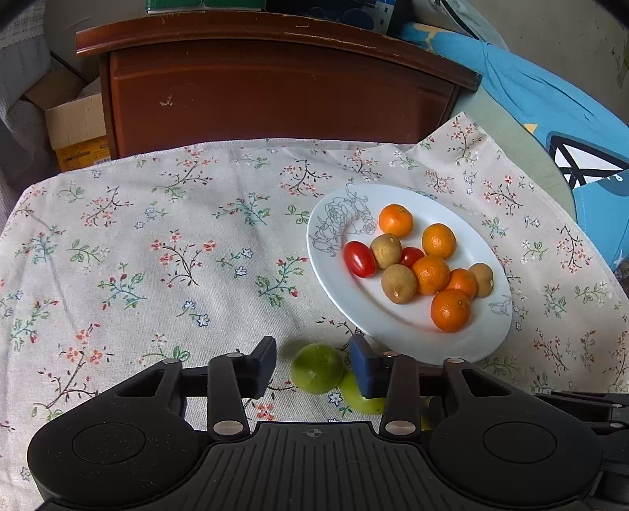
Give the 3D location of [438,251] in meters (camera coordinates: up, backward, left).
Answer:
(0.017, -0.244, -0.110)

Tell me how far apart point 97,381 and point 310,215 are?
0.204 m

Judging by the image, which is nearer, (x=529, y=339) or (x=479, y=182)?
(x=529, y=339)

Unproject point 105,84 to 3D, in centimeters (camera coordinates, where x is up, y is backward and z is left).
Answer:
(19.0, -19.5, 21.4)

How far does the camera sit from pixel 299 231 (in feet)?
0.828

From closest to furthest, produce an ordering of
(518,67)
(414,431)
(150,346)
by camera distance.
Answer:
(414,431), (150,346), (518,67)

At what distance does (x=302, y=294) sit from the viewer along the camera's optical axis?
212mm

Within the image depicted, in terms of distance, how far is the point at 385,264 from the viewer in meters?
0.221

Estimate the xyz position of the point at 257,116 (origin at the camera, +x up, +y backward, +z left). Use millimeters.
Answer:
(174, -293, 65)

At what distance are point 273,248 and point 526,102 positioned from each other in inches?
14.11

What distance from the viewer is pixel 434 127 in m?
0.379

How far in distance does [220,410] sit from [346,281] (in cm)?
15.5

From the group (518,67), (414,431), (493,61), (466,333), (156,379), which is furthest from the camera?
(493,61)

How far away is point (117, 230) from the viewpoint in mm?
210

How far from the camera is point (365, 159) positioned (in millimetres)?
361

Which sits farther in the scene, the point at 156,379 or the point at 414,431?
the point at 156,379

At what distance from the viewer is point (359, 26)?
1.255 ft

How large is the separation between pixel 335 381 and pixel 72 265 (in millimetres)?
218

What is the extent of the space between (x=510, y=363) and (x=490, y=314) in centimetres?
4.9

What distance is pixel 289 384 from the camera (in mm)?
167

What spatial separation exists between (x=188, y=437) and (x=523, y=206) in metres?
0.389

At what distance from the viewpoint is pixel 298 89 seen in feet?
0.922

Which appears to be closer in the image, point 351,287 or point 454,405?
point 454,405
